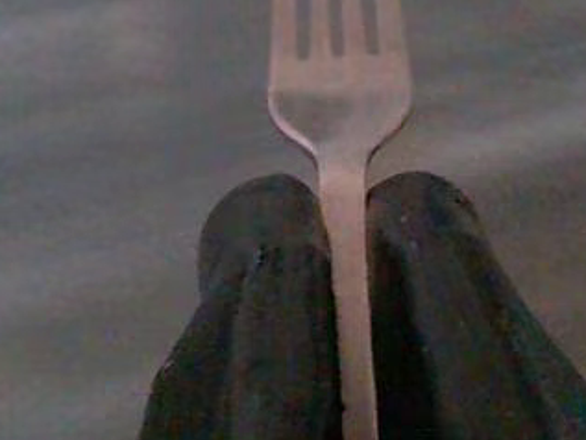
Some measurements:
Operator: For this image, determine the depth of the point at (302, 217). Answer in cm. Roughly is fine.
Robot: about 9 cm
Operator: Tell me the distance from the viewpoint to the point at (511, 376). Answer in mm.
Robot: about 65 mm
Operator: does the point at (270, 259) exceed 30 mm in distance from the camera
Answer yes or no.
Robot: yes
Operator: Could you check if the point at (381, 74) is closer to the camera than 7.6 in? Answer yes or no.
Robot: yes
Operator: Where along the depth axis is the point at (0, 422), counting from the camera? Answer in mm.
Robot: about 126 mm
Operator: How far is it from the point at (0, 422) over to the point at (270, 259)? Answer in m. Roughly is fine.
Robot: about 0.07 m
